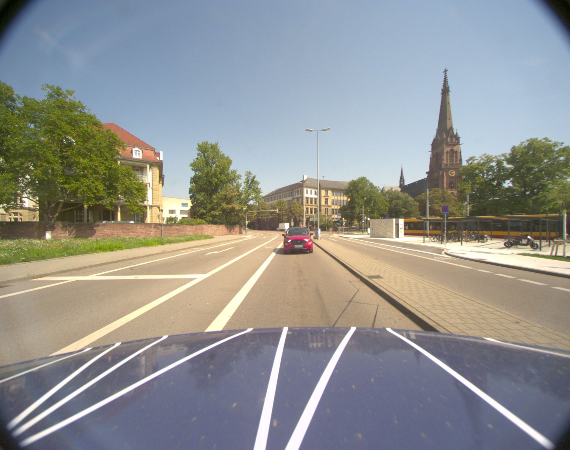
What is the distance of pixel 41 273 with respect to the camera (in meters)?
7.99

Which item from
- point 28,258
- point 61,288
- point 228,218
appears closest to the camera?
point 61,288

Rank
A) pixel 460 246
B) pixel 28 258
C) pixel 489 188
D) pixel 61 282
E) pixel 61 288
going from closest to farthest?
pixel 61 288
pixel 61 282
pixel 28 258
pixel 460 246
pixel 489 188

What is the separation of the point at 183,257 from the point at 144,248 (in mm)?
6319

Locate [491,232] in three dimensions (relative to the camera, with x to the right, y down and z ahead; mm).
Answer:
(23433, 629, 22823)

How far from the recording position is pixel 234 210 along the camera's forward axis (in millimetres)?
43950

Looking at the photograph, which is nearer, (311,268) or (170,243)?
(311,268)

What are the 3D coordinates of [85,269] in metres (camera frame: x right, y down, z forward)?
(-8.75, 1.84, 8.74)

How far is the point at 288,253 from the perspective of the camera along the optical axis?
12110mm

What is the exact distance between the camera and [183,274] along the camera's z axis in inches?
305

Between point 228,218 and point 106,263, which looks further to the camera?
point 228,218

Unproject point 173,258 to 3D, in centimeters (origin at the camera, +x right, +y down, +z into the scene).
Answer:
(-697, 191, 1242)

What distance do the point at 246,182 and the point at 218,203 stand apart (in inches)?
367

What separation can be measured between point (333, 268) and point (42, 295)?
9.13 metres

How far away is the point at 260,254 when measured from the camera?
42.5ft

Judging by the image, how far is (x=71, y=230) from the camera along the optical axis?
26.4m

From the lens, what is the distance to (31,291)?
19.8 feet

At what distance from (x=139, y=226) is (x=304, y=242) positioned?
29638mm

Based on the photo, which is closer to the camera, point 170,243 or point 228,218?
point 170,243

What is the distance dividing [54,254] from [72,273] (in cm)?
392

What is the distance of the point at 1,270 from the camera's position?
8.18 metres

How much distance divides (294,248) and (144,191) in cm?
3067

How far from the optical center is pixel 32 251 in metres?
11.1
